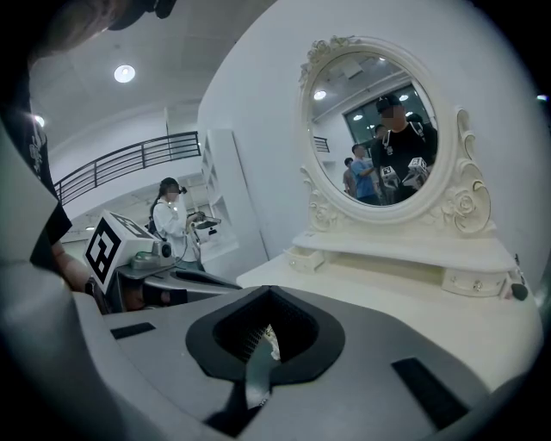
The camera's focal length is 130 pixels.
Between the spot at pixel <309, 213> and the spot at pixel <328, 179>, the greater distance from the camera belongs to the spot at pixel <309, 213>.
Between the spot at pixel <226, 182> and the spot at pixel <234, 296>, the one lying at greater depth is the spot at pixel <226, 182>.
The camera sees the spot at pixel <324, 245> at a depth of 46.9 centimetres.
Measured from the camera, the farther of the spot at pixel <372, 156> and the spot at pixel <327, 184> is the spot at pixel <327, 184>.
